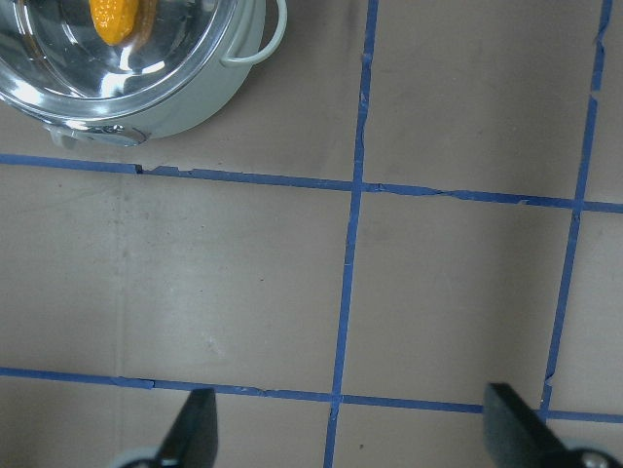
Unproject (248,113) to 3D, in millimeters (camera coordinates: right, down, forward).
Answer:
(-71, -122, 467)

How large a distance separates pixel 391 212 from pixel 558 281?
19.8 centimetres

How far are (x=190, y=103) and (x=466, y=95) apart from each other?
27.6cm

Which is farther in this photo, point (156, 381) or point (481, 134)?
point (156, 381)

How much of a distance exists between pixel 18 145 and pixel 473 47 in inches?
19.05

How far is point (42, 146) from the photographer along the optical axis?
0.473 m

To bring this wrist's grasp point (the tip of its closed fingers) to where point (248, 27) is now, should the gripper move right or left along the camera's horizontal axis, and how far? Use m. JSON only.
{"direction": "left", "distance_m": 0.066}

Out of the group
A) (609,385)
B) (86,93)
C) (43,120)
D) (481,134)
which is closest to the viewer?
(43,120)

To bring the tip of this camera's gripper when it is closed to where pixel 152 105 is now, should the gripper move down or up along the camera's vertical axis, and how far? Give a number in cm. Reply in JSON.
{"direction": "up", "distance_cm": 15.8}

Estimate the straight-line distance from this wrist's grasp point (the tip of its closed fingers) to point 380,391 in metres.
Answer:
0.373

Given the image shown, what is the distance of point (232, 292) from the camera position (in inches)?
19.43

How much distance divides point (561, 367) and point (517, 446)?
45.0 cm

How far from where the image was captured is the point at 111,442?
518mm

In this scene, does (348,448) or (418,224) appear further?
(348,448)

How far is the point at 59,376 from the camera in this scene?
1.664ft

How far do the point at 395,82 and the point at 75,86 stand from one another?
300 millimetres

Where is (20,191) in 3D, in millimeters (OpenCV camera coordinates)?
(-317, -42, 480)

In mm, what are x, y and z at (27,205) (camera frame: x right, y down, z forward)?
(-311, -28, 481)

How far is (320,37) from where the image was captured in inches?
17.98

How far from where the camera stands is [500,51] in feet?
1.498

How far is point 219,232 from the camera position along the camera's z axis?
0.485 metres

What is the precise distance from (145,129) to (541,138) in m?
0.391

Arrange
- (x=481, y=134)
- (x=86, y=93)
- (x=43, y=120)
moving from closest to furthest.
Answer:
(x=43, y=120) < (x=86, y=93) < (x=481, y=134)

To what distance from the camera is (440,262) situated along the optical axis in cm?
48.8

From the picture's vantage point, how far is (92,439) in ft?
1.697

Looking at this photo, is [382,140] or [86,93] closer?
[86,93]

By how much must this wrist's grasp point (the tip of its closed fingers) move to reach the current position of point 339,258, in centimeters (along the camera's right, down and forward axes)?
(1.3, -3.0, 32.8)
